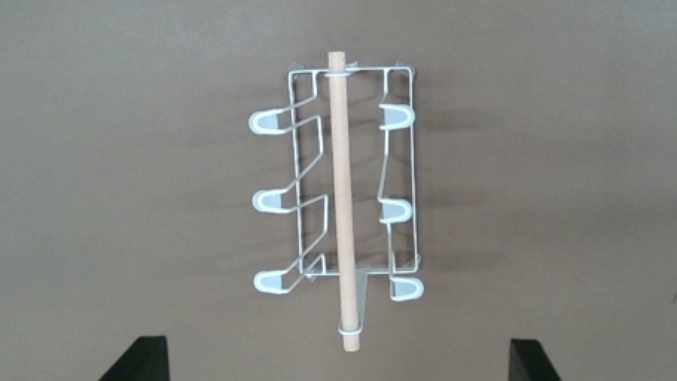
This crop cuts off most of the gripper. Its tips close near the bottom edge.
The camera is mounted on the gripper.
(1) Relative to the gripper, is the wooden rod on the left? Answer yes or no.
Solution: Yes.
(2) Would the wooden rod remain out ahead of the end effector after it moves 0.2 m forward? Answer yes or no.
Solution: Yes.
(3) According to the camera on the gripper, do we move up or down to point at the wooden rod? Reply in plain English.
Solution: Move up in the image.
